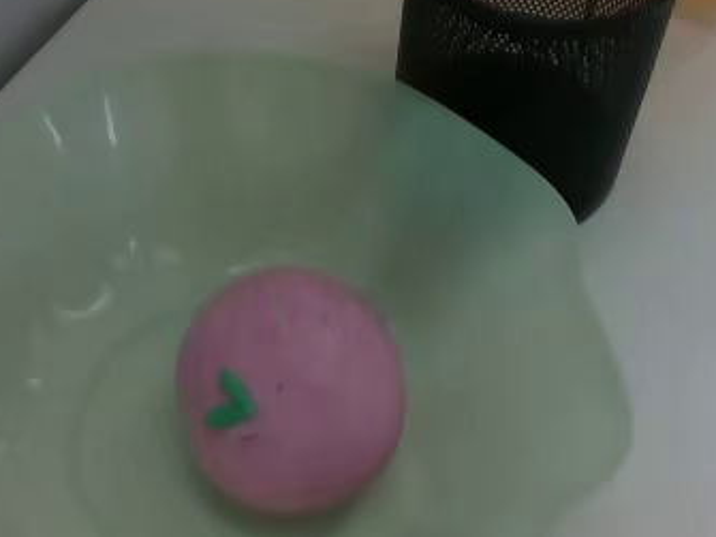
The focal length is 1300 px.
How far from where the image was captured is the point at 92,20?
0.49 metres

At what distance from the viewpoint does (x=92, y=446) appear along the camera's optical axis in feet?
1.28

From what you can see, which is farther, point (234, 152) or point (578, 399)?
point (234, 152)

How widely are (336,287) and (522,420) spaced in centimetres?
6.3

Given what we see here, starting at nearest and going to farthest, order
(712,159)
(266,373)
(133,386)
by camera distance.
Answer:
(266,373)
(133,386)
(712,159)

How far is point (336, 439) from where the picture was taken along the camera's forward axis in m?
0.35

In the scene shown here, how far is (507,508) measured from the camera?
356mm

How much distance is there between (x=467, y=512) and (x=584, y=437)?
40mm

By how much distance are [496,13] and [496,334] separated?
0.09 meters

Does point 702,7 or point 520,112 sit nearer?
point 520,112

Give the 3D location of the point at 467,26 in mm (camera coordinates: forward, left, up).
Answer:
(370, -31, 69)

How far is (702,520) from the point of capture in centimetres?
39.3

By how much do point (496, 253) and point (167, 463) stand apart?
0.381 feet

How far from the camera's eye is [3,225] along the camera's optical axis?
1.286 ft

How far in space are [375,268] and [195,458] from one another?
3.60 inches

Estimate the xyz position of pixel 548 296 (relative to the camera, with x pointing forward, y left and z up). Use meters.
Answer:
(0.378, -0.054, -0.008)

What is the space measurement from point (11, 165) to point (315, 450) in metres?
0.13

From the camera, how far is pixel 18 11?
0.47 meters

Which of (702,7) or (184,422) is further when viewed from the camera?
(702,7)

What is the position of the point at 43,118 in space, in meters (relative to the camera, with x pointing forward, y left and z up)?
(0.397, 0.098, 0.046)

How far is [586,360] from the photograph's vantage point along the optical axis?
365 mm

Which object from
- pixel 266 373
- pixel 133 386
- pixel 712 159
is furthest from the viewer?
pixel 712 159

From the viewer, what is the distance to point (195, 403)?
35.7 centimetres
